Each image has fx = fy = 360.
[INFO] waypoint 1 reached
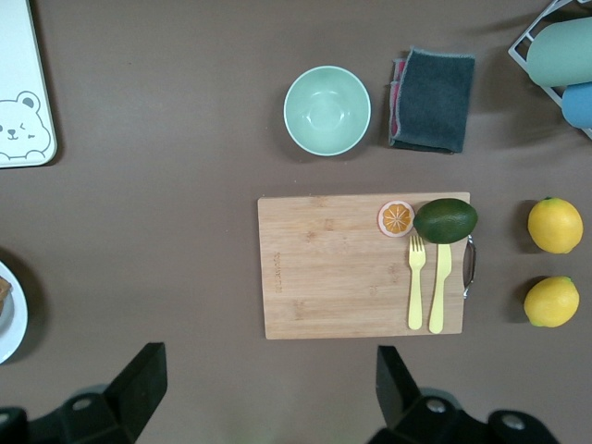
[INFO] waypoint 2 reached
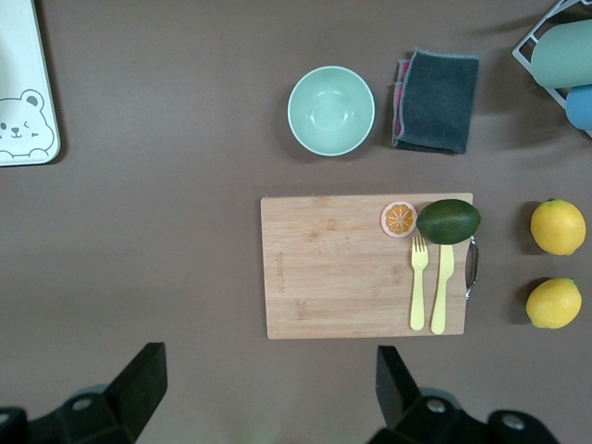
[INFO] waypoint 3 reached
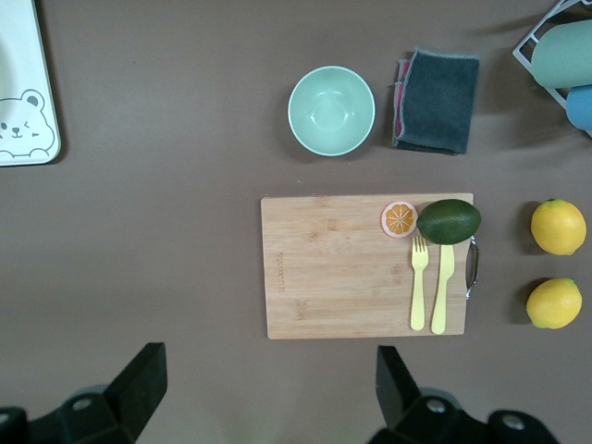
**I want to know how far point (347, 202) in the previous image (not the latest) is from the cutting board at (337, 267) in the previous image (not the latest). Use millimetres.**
107

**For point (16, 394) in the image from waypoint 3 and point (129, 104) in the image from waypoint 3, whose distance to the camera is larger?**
point (16, 394) in the image from waypoint 3

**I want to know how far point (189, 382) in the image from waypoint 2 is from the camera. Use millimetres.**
630

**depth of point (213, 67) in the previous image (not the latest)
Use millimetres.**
533

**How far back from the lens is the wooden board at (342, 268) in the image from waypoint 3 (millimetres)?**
574

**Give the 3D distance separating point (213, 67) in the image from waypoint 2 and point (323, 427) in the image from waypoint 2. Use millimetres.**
635

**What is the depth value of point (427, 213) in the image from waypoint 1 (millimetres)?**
511

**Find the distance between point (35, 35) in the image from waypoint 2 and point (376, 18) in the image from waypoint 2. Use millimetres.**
501

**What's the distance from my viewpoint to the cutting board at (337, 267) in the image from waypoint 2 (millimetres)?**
574

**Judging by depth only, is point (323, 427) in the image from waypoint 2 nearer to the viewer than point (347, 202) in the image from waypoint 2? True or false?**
false

